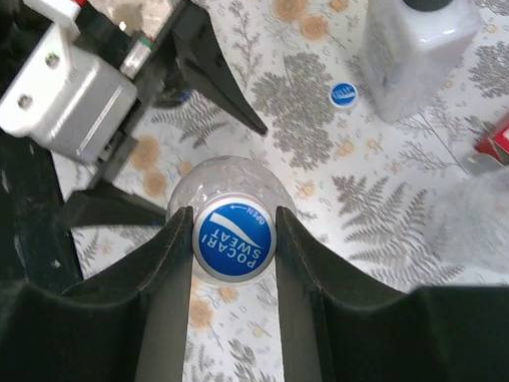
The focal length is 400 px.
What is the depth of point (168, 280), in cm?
8.1
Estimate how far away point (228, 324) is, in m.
0.395
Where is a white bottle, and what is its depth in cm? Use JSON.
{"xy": [423, 18], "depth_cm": 24.7}
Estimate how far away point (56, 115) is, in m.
0.152
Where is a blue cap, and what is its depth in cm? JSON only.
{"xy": [233, 232], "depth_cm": 12.9}
